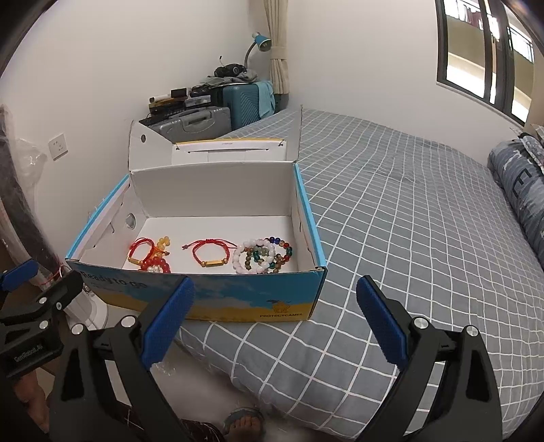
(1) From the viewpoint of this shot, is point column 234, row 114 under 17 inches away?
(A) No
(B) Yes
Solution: A
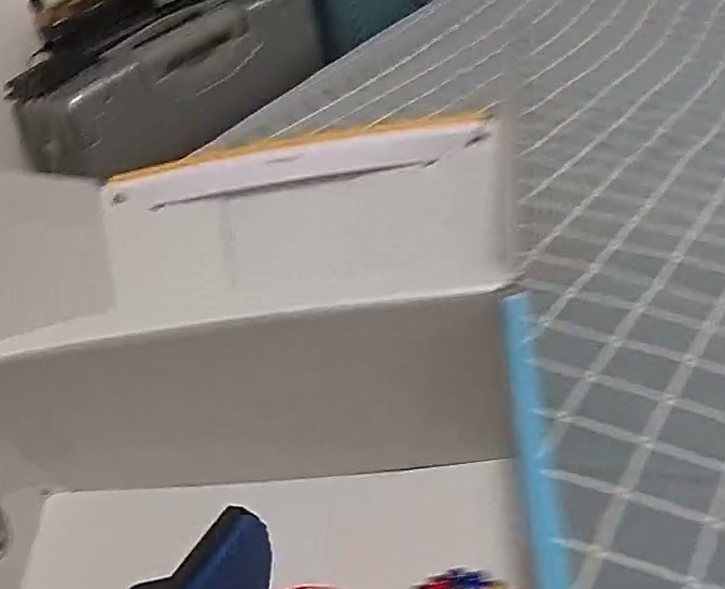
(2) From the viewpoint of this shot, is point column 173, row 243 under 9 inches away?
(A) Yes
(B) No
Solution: B
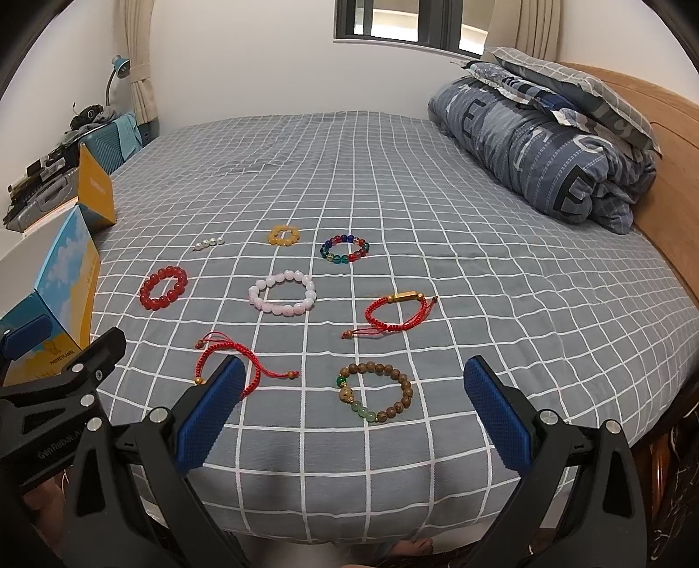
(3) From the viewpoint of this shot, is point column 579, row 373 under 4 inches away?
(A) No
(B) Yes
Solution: A
